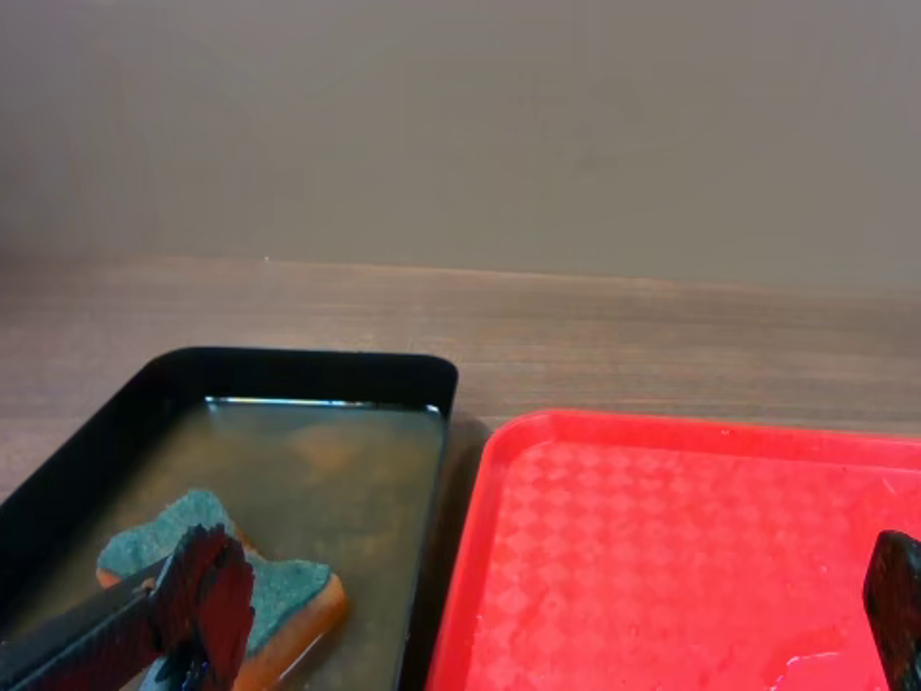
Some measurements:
The left-right offset of the red tray at pixel x=668, y=536 with respect to the end effector is 0.059 meters right.
The approach-axis offset between the TCP and the red tray at pixel x=668, y=536 is 0.175 meters.
